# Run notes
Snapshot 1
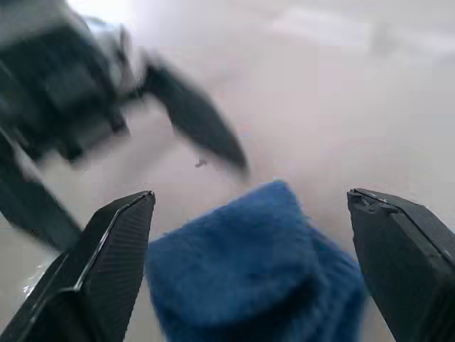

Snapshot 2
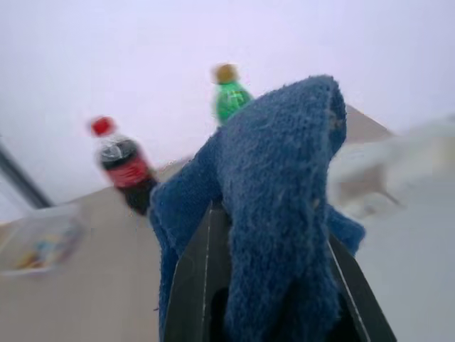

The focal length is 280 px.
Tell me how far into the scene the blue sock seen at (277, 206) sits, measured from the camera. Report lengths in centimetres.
approximately 5.8 centimeters

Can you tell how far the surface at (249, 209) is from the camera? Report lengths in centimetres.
approximately 6.0 centimeters

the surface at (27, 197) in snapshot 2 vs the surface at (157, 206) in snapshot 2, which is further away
the surface at (27, 197) in snapshot 2

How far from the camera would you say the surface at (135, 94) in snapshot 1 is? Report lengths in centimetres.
approximately 14.0 centimeters

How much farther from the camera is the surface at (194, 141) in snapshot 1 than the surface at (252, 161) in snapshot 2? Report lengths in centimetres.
8.1 centimeters

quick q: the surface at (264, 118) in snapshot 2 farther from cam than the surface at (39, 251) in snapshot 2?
no

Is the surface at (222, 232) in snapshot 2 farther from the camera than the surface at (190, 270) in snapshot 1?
no

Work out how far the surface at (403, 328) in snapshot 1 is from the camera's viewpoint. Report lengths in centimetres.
approximately 6.5 centimeters

